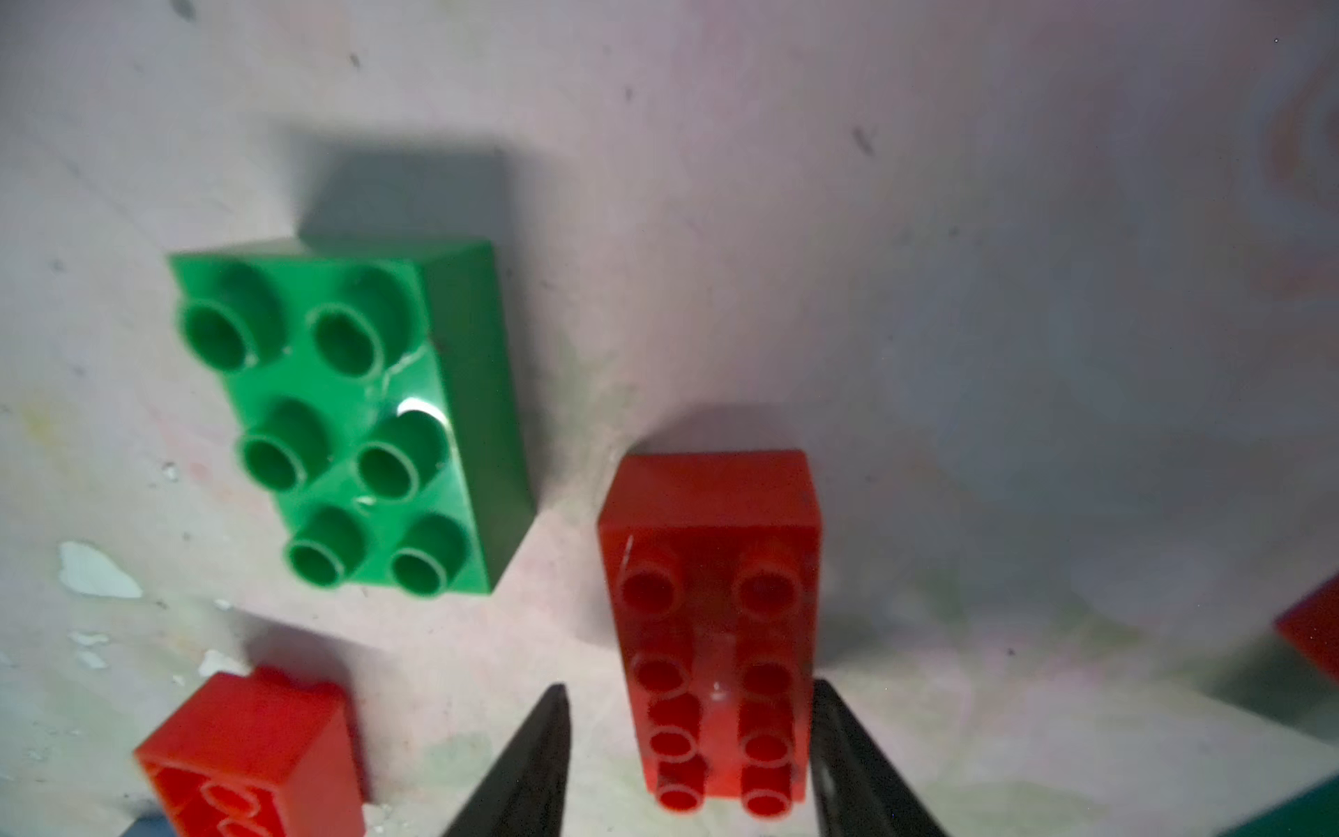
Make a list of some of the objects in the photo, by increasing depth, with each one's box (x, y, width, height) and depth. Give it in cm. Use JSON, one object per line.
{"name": "green toy brick", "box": [170, 240, 365, 356], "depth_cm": 6.2}
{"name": "red toy brick", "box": [598, 451, 224, 366], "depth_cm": 6.9}
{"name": "red toy brick", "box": [135, 670, 230, 167], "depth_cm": 10.6}

